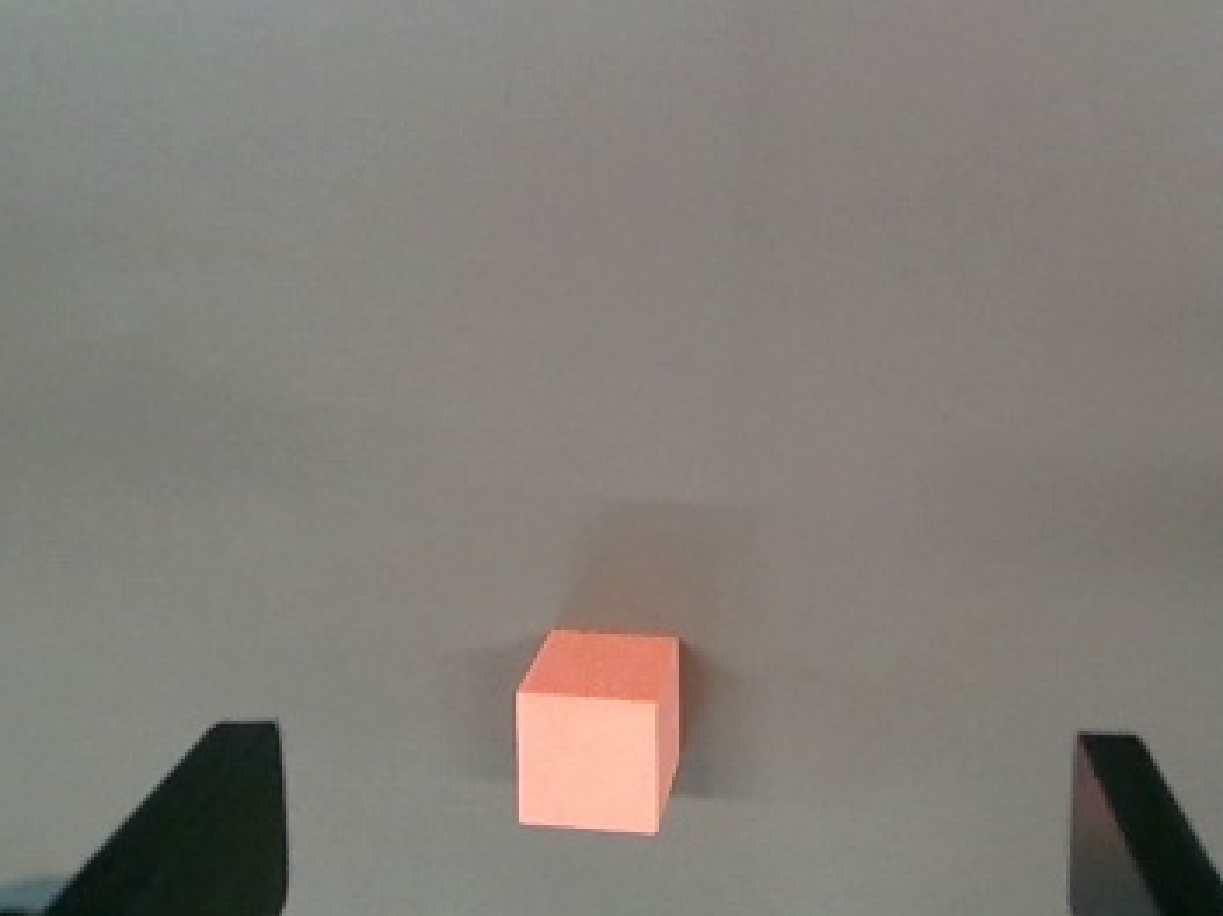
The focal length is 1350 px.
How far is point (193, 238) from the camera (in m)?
0.60
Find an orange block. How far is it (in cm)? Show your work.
Pixel: (597, 705)
Edges: (597, 635), (597, 830)
Size in pixels = 830 - 635 = 195 px
True size ~ 8.2 cm
Depth = focal length * true size / size in pixels = 1350 * 8.2 / 195 = 56.8 cm
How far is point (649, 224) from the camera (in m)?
0.58
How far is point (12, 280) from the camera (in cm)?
60.8
